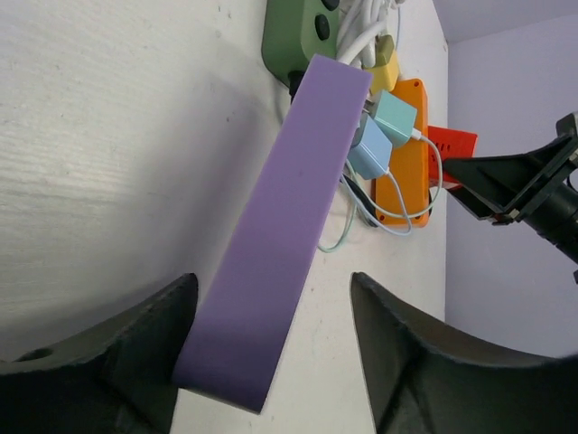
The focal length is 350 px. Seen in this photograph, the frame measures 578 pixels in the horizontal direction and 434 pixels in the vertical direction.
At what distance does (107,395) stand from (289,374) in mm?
192

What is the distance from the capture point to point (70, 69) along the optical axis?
125 millimetres

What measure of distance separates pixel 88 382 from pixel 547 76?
3.220ft

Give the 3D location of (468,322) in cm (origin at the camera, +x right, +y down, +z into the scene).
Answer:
(40.3, 23.7, 81.1)

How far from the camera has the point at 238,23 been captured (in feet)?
0.659

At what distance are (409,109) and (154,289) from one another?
0.963 ft

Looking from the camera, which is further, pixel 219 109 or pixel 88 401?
pixel 219 109

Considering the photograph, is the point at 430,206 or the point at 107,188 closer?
the point at 107,188

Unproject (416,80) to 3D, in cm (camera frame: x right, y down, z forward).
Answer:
(13.0, -14.8, 37.3)

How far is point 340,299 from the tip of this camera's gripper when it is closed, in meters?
0.183

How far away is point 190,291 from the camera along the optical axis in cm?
13.2

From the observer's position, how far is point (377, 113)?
12.86 inches

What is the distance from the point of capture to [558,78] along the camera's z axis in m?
0.754

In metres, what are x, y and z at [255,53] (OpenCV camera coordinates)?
(-0.024, -0.101, 0.214)

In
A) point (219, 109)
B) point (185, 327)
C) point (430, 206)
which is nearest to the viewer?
point (185, 327)

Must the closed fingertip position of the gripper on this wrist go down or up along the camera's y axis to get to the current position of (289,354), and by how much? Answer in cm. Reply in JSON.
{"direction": "down", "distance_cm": 7.0}

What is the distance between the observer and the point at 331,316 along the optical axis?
0.302m

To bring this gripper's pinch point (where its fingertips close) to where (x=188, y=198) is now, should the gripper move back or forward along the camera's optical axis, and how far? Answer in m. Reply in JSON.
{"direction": "forward", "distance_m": 0.022}

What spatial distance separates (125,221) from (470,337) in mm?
129

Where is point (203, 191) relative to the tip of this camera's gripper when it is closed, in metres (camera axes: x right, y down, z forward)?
(-0.038, -0.039, 0.031)

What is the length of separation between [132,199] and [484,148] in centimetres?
85.8

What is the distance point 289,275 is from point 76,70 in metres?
0.107

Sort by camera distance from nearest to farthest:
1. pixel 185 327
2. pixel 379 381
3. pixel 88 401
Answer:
pixel 88 401 < pixel 379 381 < pixel 185 327

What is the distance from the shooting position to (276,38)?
216 mm

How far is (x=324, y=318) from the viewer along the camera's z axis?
11.49 inches

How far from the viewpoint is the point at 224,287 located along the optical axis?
11.3cm
